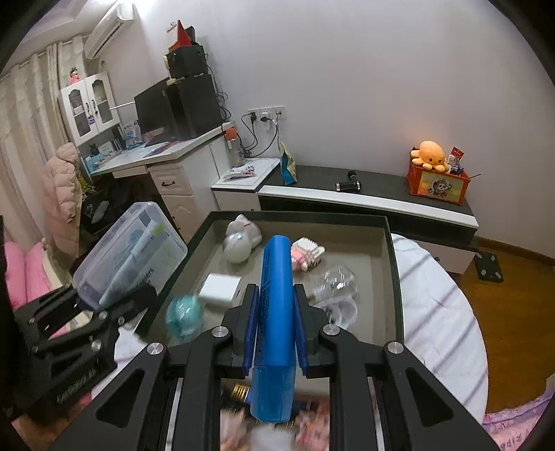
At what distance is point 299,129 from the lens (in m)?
1.140

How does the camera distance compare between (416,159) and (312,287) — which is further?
(416,159)

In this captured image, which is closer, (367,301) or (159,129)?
(367,301)

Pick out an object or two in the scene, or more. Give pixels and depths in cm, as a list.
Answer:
- white carton (220, 288): 26.4 cm
- pink block toy (307, 255): 28.4 cm
- striped white cover (437, 312): 20.2 cm
- flat blue box (276, 312): 9.6 cm
- teal jar (182, 317): 21.3 cm

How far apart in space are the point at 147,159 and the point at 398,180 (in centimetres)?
142.8

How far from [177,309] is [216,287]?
0.062 m

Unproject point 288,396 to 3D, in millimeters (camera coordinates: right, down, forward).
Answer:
(7, 72, 78)

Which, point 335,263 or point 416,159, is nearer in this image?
point 335,263

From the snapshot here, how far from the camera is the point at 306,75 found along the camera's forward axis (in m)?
0.900

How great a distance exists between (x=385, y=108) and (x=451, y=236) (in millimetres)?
730

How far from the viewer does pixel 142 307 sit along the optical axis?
0.405ft

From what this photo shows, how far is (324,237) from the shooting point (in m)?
0.318

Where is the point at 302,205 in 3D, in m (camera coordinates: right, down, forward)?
(0.145, -0.163, 1.047)

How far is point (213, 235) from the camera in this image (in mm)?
357

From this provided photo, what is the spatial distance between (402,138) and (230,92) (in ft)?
3.491

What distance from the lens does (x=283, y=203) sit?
1089 mm

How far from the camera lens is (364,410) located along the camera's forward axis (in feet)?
0.128

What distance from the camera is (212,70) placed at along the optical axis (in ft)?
3.370
